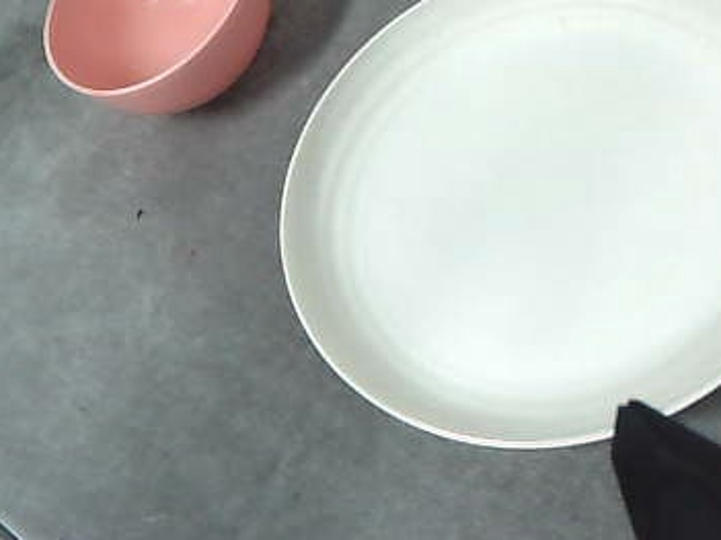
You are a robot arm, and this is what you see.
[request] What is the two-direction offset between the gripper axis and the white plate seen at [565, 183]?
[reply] Move the gripper 112 millimetres right and 47 millimetres down.
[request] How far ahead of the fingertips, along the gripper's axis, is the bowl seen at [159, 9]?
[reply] Estimated 403 millimetres.
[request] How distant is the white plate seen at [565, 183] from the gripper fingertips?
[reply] About 262 millimetres straight-line.
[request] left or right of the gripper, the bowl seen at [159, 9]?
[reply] I'm going with left.
